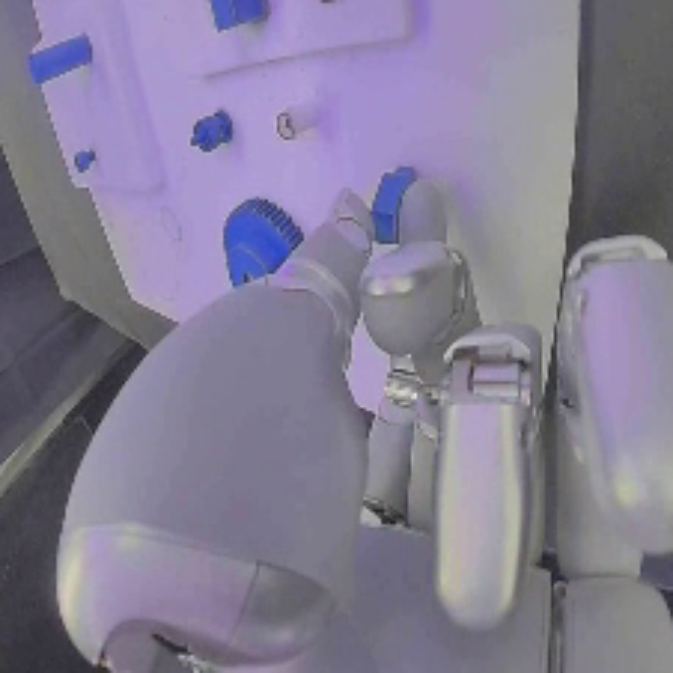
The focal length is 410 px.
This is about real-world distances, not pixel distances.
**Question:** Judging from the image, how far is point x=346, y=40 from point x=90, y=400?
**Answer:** That's roughly 146.4 centimetres.

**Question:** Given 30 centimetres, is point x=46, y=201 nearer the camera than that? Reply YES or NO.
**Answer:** NO.

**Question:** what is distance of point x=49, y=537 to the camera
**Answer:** I'd estimate 81.3 centimetres.

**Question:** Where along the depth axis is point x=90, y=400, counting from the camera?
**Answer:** Approximately 126.7 centimetres.

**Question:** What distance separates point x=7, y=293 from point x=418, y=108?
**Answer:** About 133.7 centimetres.

